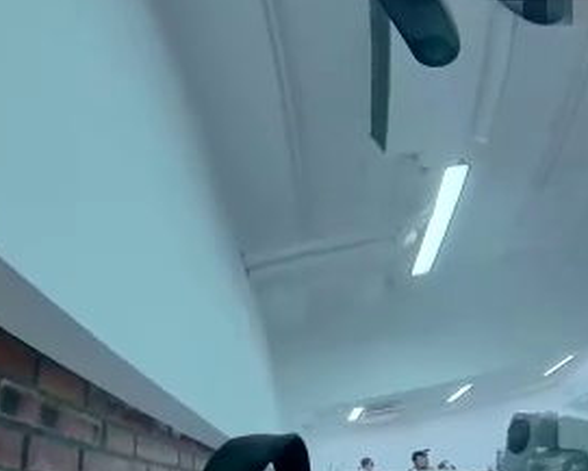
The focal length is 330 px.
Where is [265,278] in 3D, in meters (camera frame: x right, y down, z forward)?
(-0.235, 0.364, 2.822)

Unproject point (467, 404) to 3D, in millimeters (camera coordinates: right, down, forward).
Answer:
(2884, 2457, 4648)

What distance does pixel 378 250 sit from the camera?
279.7cm

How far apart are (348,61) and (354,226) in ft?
4.11

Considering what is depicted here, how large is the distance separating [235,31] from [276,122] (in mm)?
565

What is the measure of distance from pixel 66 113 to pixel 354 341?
358.2cm

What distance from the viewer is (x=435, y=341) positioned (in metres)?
3.54

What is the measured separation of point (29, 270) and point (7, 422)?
21.1 centimetres

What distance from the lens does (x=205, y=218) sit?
1213 mm

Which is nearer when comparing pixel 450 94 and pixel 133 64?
pixel 133 64

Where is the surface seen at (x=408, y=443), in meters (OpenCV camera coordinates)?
(1.914, 3.006, 4.355)

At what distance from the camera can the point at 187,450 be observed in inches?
29.60

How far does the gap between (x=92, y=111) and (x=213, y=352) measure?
63.9cm

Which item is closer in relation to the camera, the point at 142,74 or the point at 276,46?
the point at 142,74

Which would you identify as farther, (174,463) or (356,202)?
(356,202)

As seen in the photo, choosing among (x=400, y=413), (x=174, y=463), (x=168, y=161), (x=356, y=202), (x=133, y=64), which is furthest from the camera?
(x=400, y=413)

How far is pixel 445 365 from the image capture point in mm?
3422

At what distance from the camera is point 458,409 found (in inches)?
182.34

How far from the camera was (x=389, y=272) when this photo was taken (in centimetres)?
328.2

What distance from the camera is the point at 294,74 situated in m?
1.82

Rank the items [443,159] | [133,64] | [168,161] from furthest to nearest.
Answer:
[443,159] > [168,161] > [133,64]

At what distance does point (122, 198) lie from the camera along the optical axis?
47.1 cm

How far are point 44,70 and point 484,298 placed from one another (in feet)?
14.18
